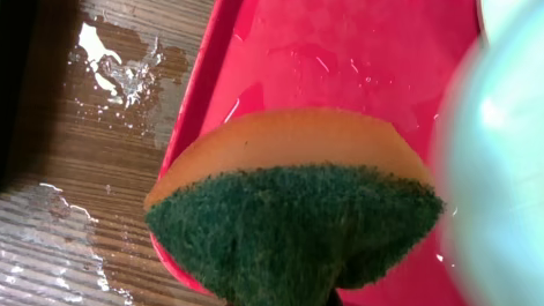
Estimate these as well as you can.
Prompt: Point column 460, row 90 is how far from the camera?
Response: 24.4 cm.

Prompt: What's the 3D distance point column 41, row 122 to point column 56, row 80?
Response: 2.7 cm.

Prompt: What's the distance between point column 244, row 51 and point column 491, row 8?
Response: 15.9 cm.

